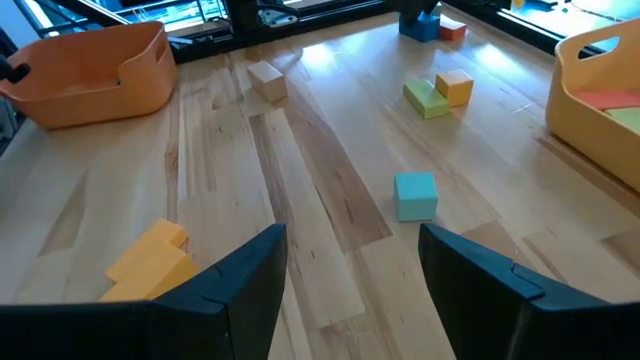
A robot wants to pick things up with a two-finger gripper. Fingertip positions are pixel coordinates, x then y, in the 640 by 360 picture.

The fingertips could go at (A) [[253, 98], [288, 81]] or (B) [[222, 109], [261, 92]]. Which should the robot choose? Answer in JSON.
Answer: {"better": "A", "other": "finger_hits_object"}

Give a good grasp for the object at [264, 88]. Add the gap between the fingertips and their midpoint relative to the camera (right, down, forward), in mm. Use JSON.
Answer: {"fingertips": [[241, 96], [292, 78]], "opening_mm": 75, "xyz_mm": [-79, -127, 438]}

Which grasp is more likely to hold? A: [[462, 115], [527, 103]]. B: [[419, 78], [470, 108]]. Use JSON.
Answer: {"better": "B", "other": "misses"}

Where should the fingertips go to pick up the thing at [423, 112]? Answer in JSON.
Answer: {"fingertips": [[413, 108], [475, 97]]}

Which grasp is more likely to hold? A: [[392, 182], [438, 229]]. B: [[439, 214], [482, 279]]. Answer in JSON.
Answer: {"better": "A", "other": "finger_hits_object"}

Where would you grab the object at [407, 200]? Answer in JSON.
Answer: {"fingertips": [[381, 205], [445, 201]]}

